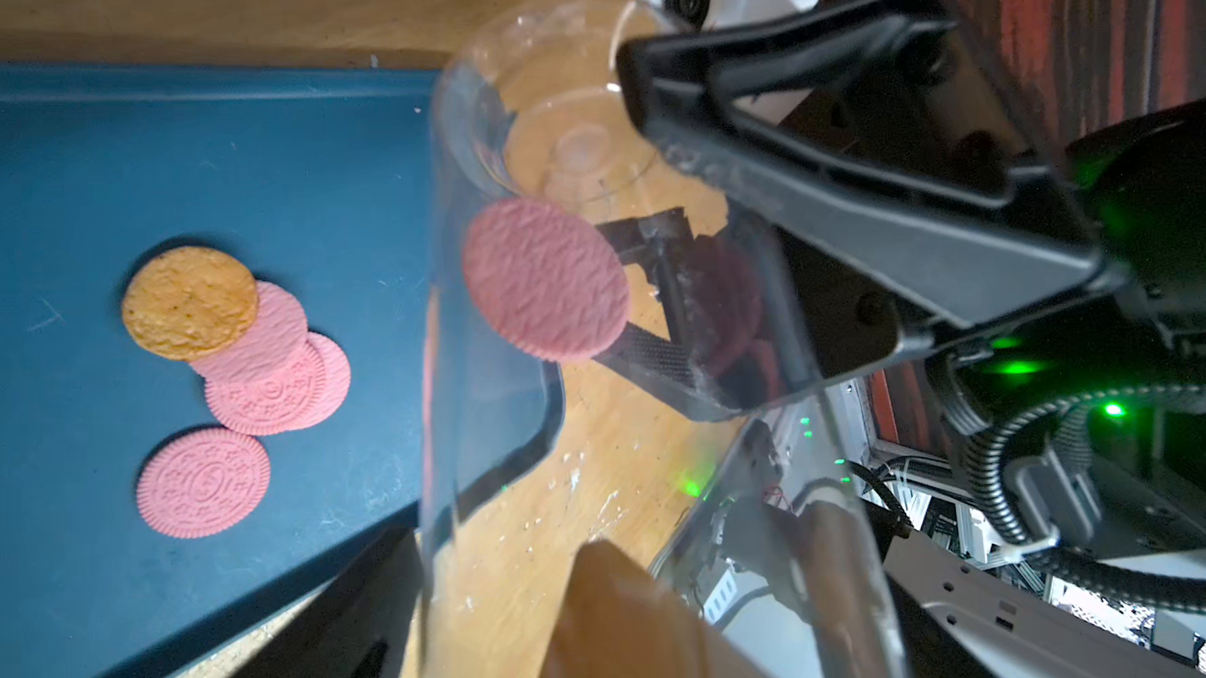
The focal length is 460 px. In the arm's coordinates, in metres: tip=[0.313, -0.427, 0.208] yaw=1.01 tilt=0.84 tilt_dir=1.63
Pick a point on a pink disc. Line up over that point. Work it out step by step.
Pink disc: pixel (204, 481)
Going straight down, the gripper lands at: (355, 392)
Gap right in the picture ≈ -0.058 m
Gap up in the picture ≈ -0.027 m
Picture right, in the arm's axes = (cos(yaw), sin(yaw)) = (cos(1.01), sin(1.01)) = (0.532, 0.847)
Picture up, in the arm's axes = (-sin(yaw), cos(yaw)) = (-0.847, 0.532)
Move = gap right × picture right + gap up × picture up = -0.058 × (0.532, 0.847) + (-0.027) × (-0.847, 0.532) = (-0.008, -0.063) m
New position = tip + move = (0.313, -0.427) + (-0.008, -0.063) = (0.305, -0.490) m
Length of the move = √((-0.008)² + (-0.063)²) = 0.064 m
Lined up before moving (within 0.02 m)? 0.064 ≥ 0.02, so no
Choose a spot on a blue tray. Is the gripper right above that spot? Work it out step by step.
Blue tray: pixel (95, 164)
Going straight down, the gripper lands at: (355, 392)
Gap right in the picture ≈ -0.086 m
Gap up in the picture ≈ 0.094 m
Picture right, in the arm's axes = (cos(yaw), sin(yaw)) = (cos(1.01), sin(1.01)) = (0.532, 0.847)
Picture up, in the arm's axes = (-sin(yaw), cos(yaw)) = (-0.847, 0.532)
Move = gap right × picture right + gap up × picture up = -0.086 × (0.532, 0.847) + 0.094 × (-0.847, 0.532) = (-0.125, -0.023) m
New position = tip + move = (0.313, -0.427) + (-0.125, -0.023) = (0.188, -0.450) m
Length of the move = √((-0.125)² + (-0.023)²) = 0.127 m
Lined up (within 0.02 m)? 0.127 ≥ 0.02, so no
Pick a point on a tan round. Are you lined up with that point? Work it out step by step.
Tan round: pixel (190, 294)
Going straight down, the gripper lands at: (355, 392)
Gap right in the picture ≈ -0.061 m
Gap up in the picture ≈ 0.048 m
Picture right, in the arm's axes = (cos(yaw), sin(yaw)) = (cos(1.01), sin(1.01)) = (0.532, 0.847)
Picture up, in the arm's axes = (-sin(yaw), cos(yaw)) = (-0.847, 0.532)
Move = gap right × picture right + gap up × picture up = -0.061 × (0.532, 0.847) + 0.048 × (-0.847, 0.532) = (-0.073, -0.026) m
New position = tip + move = (0.313, -0.427) + (-0.073, -0.026) = (0.240, -0.453) m
Length of the move = √((-0.073)² + (-0.026)²) = 0.077 m
Lined up (within 0.02 m)? 0.077 ≥ 0.02, so no
